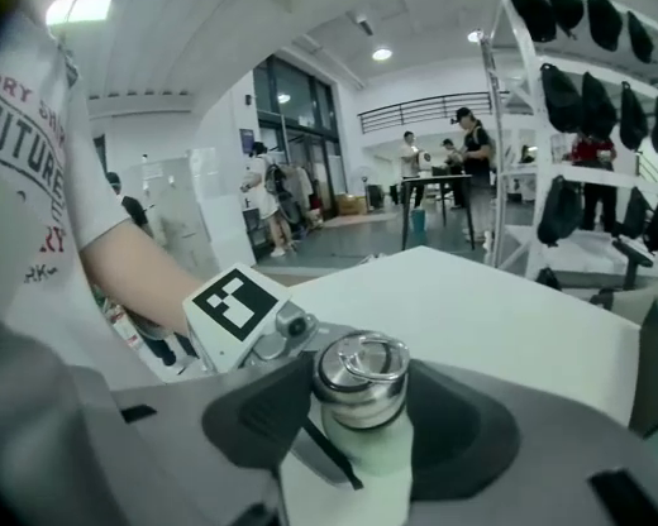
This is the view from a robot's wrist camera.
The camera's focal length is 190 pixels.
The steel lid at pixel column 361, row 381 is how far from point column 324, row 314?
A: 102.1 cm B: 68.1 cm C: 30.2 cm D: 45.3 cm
C
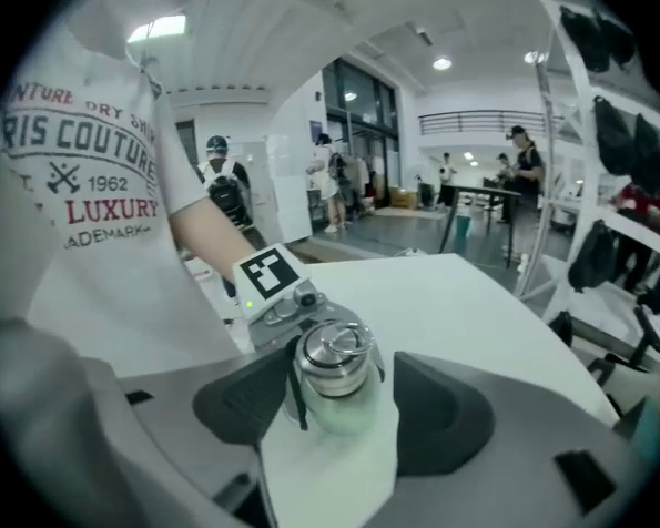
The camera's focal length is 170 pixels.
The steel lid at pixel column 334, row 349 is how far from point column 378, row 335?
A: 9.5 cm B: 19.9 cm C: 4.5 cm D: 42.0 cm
B
